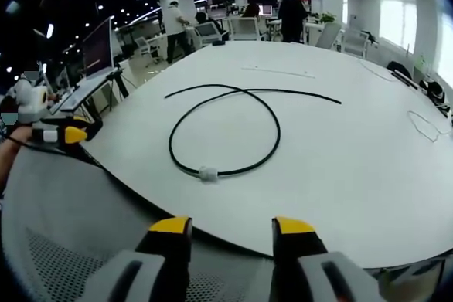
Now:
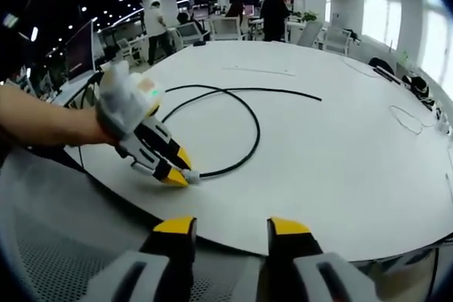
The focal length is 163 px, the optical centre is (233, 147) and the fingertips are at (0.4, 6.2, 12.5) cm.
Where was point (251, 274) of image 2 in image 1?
[264, 276]
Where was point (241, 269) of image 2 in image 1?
[254, 271]
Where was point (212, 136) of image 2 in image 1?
[231, 135]
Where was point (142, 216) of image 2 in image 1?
[157, 213]
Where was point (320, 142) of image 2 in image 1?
[338, 145]
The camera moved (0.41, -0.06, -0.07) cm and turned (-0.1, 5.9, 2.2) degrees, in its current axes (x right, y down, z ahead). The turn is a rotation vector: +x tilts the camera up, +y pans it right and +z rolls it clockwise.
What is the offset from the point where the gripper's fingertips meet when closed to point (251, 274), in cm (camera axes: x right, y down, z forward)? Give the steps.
Same point in image 1: (264, 276)
Lens distortion: too large to triangulate
Depth by eye ≈ 15.2 cm
Right of the camera ≈ 2.1 cm
Down from the camera ≈ 15.3 cm
From the fingertips = (right, down, depth) - fingertips = (2.1, 15.3, 15.2) - (0.4, 6.2, 12.5) = (1.7, 9.1, 2.7) cm
Would closing now pinch that exact spot? no
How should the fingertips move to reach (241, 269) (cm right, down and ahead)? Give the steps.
Same point in image 1: (254, 271)
Lens distortion: too large to triangulate
Depth by eye ≈ 15.8 cm
Right of the camera ≈ 0.9 cm
Down from the camera ≈ 15.0 cm
From the fingertips = (right, down, depth) - fingertips = (0.9, 15.0, 15.8) - (0.4, 6.2, 12.5) = (0.5, 8.8, 3.3) cm
Would closing now pinch that exact spot? no
